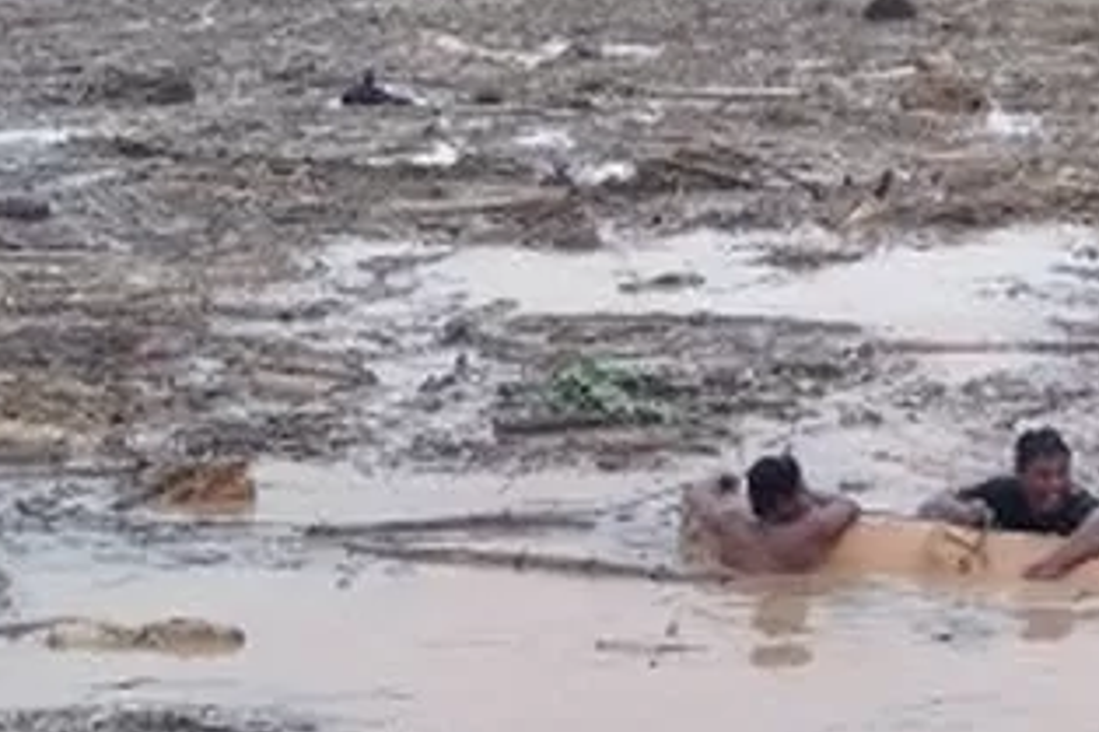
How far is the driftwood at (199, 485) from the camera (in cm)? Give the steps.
Edge pixels: (142, 489), (258, 485)
True size: about 38.1 cm
Size in the image = sqrt((258 - 142)^2 + (489 - 485)^2) = 116 px
Focal length: about 3120 px
Distance = focal length * true size / size in the image = 3120 * 38.1 / 116 = 1024.8 cm
